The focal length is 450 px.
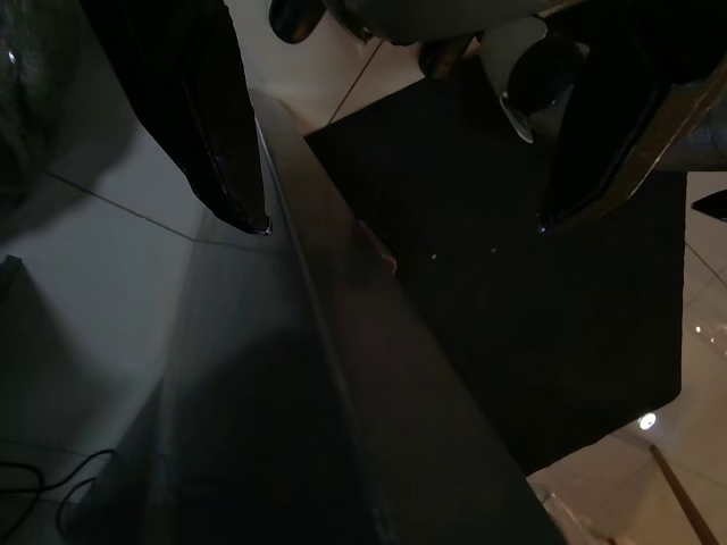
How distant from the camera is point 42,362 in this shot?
857 millimetres

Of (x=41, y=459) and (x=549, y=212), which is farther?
(x=41, y=459)

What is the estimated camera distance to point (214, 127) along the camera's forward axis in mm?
77

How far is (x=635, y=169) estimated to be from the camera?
0.265ft

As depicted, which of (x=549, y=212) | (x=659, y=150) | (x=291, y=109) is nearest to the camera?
(x=659, y=150)

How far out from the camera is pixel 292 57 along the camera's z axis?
71.2 cm

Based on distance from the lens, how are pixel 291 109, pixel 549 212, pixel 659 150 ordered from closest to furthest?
pixel 659 150
pixel 549 212
pixel 291 109

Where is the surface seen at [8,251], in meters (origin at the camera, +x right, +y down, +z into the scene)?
(-0.595, -0.047, 0.743)

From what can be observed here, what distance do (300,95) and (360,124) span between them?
112mm

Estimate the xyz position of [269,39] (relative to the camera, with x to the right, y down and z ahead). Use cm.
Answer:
(-14.6, -37.4, 69.3)

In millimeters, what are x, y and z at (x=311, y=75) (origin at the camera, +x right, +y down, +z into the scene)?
(-85, -335, 733)

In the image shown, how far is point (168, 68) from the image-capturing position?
0.066 metres

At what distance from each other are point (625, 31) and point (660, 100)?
14 mm

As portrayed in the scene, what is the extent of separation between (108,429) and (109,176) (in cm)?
56.3

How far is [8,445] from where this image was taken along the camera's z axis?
0.897m

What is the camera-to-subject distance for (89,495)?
3.243ft

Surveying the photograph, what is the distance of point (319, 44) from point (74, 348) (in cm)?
72.3

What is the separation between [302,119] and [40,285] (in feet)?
1.807

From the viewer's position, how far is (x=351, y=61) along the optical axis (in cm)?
73.1

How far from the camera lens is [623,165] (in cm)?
8.0

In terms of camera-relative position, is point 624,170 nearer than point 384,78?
Yes

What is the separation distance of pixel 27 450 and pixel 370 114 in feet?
3.148
